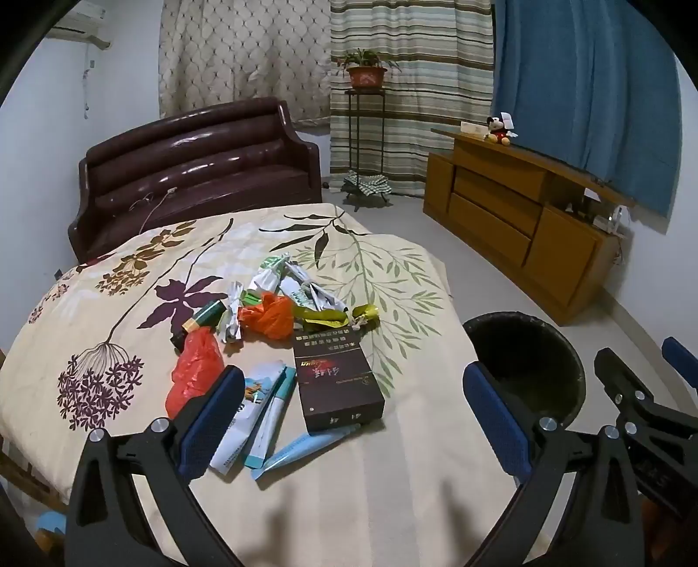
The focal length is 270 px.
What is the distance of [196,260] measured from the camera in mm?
361

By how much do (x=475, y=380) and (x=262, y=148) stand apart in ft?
7.654

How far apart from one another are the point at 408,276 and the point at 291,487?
0.261 m

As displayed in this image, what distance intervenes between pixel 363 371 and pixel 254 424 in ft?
0.293

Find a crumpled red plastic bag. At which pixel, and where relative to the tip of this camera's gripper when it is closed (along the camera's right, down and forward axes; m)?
(191,371), offset (-0.123, 0.025, 0.042)

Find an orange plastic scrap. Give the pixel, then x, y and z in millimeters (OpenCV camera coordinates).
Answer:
[271, 315], at (-74, 20, 233)

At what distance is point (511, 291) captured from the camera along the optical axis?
1246mm

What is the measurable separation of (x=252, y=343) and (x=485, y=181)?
1.493 meters

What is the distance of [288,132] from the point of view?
190.1cm

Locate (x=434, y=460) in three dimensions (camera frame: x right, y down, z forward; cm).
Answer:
(5.8, 11.9, 15.7)

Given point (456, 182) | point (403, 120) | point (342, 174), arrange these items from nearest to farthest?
point (456, 182) → point (403, 120) → point (342, 174)

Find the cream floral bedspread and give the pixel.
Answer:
(109, 305)

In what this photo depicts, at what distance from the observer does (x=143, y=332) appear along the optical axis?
245mm

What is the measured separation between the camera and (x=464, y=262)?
1.458m

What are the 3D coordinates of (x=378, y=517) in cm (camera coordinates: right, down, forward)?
(1.7, 14.3, 12.7)

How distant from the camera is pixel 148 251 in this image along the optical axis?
0.410 meters

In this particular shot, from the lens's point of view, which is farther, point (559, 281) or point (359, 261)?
point (559, 281)

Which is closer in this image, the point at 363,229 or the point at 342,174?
the point at 363,229

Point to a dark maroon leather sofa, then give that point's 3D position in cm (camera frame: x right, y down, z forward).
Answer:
(196,170), at (-119.9, -93.9, 163.9)

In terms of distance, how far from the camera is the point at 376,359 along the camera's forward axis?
231 mm

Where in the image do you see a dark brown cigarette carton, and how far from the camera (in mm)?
(338, 384), 179 mm

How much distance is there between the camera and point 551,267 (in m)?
1.015
